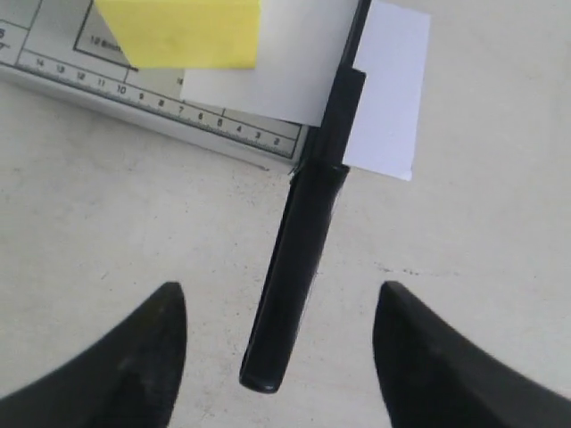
<question>In a top-bottom mirrored copy of this photo, which side shows the grey gridded cutter board at (60, 51), left or right?</question>
<answer>Left</answer>
<question>Would lifting the yellow cube at (159, 33) straight up in the picture leave it on the left side of the image?</question>
<answer>Yes</answer>
